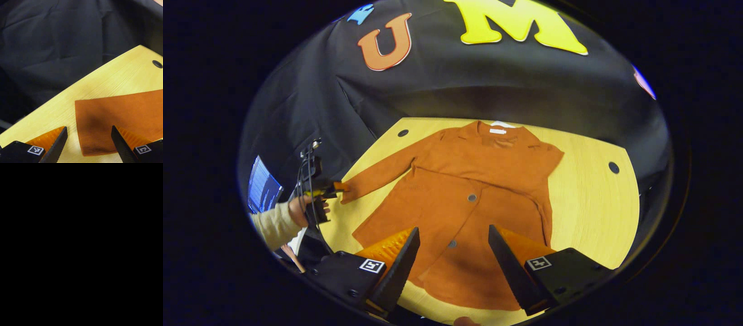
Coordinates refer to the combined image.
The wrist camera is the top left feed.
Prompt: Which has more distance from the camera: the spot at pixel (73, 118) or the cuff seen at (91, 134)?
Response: The spot at pixel (73, 118)

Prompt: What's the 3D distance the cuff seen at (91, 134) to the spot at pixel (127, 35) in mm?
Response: Around 568 mm

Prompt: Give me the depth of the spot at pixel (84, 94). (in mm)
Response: Around 196 mm

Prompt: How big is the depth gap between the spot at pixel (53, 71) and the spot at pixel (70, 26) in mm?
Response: Around 201 mm

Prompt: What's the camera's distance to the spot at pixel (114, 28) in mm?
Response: Around 428 mm

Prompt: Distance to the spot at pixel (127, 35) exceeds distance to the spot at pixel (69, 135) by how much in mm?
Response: Around 293 mm

